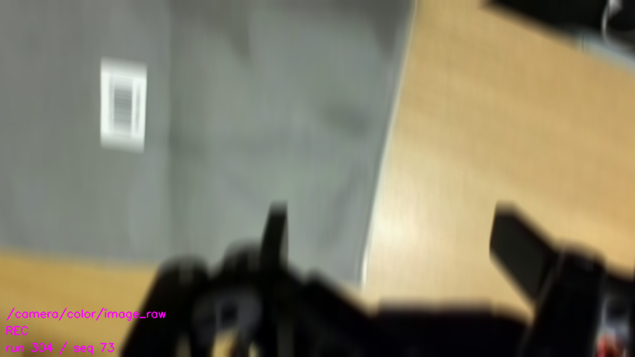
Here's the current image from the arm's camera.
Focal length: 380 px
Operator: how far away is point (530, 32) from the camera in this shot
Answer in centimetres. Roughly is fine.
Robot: About 27 cm
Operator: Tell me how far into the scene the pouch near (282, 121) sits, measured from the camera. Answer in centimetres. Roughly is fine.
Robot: About 29 cm
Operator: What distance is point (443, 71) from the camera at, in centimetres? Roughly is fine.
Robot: About 28 cm
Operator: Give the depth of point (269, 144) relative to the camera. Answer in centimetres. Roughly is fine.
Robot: About 29 cm
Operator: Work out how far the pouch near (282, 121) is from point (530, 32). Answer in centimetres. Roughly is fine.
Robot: About 19 cm
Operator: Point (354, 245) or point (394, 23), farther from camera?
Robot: Point (354, 245)
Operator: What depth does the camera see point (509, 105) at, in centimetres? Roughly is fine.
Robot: About 29 cm
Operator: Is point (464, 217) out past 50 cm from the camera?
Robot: No
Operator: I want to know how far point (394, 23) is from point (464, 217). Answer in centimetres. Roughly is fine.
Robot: About 17 cm
